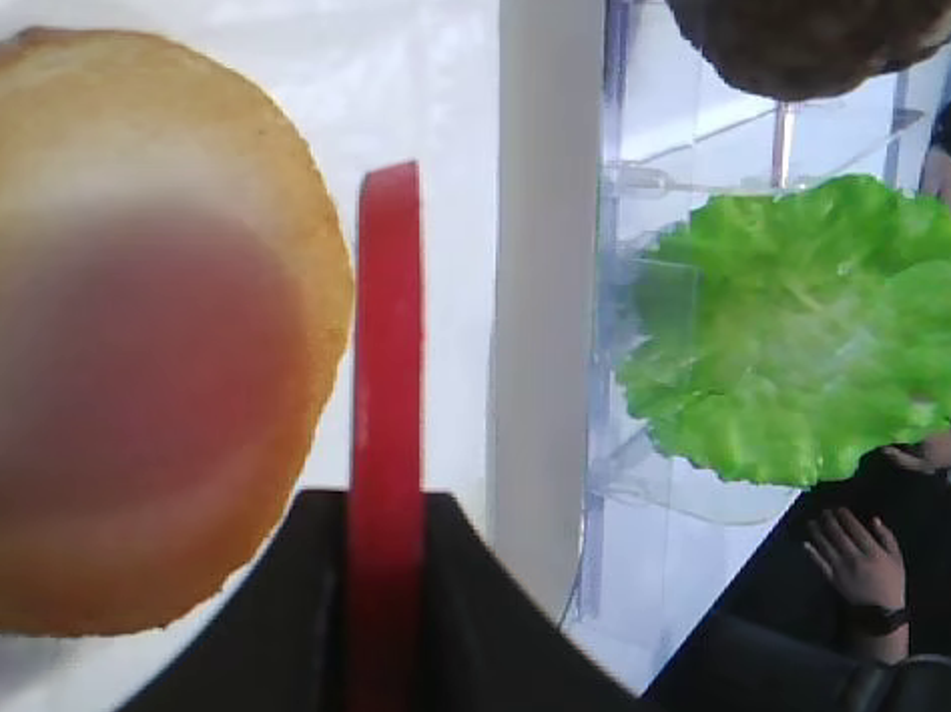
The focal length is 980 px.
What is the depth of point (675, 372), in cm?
32.5
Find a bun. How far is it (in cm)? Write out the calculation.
Position in the image: (47, 319)
Edges: (40, 632), (58, 30)
Apparent span = √((58 - 40)² + (632 - 30)²) = 602 px
Physical span ≈ 8.6 cm
Distance from the camera = focal length · physical span / apparent span = 980 · 8.6 / 602 = 14.0 cm
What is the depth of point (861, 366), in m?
0.31
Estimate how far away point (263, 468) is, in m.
0.17
